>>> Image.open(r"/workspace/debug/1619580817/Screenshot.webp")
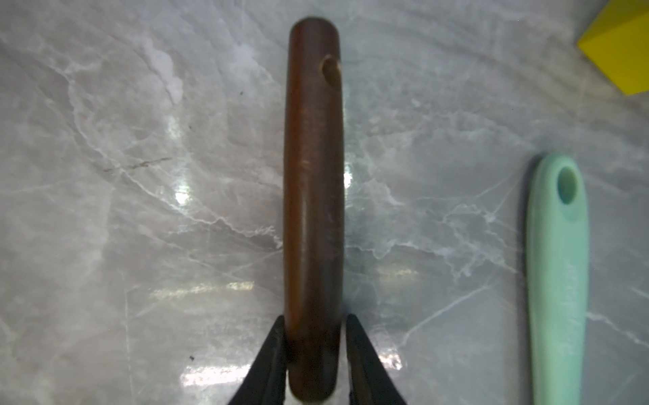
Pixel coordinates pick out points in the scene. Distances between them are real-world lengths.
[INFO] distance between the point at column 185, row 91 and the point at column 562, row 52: 147 mm
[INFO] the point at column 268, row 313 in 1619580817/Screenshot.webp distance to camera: 98 mm
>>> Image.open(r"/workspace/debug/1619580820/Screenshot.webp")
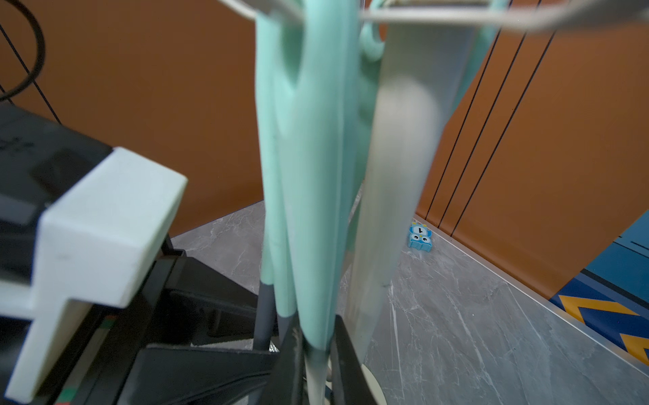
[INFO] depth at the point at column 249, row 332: 134 mm
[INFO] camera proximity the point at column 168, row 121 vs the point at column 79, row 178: the point at column 79, row 178
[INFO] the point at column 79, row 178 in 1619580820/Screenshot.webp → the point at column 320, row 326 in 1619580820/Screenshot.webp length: 80 mm
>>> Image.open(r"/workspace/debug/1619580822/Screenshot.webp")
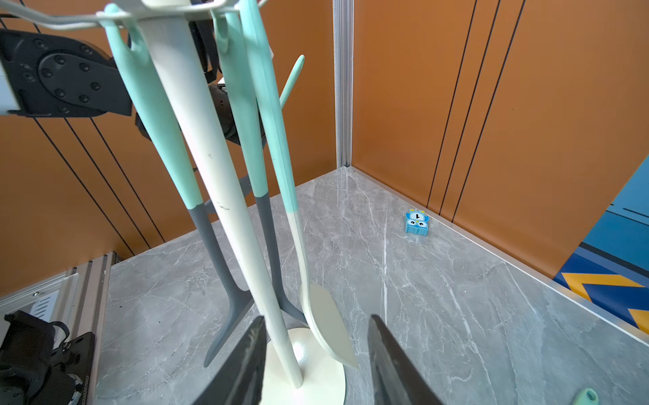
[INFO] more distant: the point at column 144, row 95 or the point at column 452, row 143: the point at column 452, row 143
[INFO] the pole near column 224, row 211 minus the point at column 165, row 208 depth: -452 mm
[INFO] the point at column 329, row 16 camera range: 623 mm
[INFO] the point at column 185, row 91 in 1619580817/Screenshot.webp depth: 89 mm
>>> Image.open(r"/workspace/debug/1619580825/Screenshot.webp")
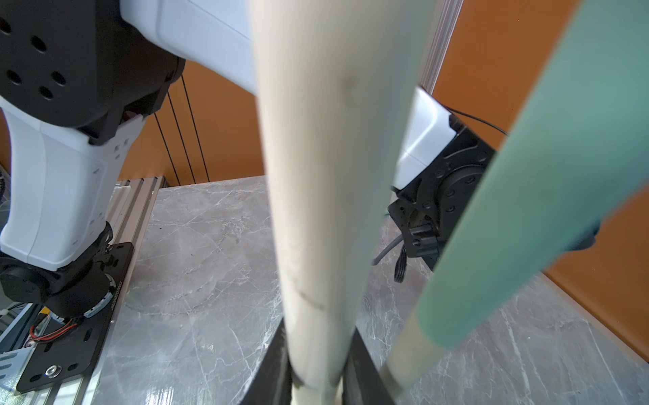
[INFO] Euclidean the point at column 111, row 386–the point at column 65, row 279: 135 mm
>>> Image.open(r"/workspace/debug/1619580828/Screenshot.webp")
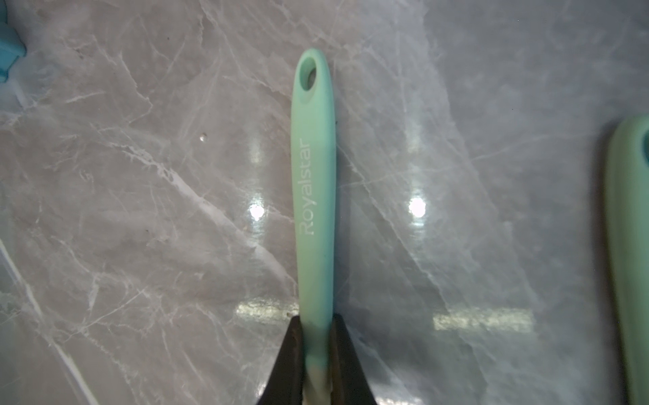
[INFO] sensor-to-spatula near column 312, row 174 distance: 86 mm
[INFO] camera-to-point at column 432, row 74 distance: 92 mm
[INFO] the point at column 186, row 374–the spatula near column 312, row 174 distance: 113 mm
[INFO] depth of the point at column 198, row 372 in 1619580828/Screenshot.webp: 112 mm
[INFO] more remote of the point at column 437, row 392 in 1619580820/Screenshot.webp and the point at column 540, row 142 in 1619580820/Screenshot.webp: the point at column 540, row 142 in 1619580820/Screenshot.webp
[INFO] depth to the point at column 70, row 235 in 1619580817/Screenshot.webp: 94 mm
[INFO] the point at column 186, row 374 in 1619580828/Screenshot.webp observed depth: 113 mm
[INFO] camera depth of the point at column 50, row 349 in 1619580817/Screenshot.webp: 99 mm
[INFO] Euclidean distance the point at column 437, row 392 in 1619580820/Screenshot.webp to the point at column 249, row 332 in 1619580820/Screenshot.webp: 338 mm
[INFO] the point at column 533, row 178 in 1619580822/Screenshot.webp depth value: 416 mm
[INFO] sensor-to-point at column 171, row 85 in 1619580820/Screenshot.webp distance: 442 mm
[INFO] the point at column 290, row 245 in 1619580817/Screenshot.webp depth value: 75 mm
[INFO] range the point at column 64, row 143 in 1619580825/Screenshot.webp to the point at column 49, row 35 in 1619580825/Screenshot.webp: 88 mm
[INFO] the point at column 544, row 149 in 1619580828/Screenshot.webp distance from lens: 83 mm
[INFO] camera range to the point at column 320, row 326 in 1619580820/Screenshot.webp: 79 mm
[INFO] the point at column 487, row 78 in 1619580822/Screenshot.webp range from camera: 420 mm
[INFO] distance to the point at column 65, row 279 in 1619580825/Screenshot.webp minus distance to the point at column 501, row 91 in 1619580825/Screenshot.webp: -202 mm
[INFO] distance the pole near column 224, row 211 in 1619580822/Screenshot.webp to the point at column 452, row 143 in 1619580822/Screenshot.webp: 537 mm
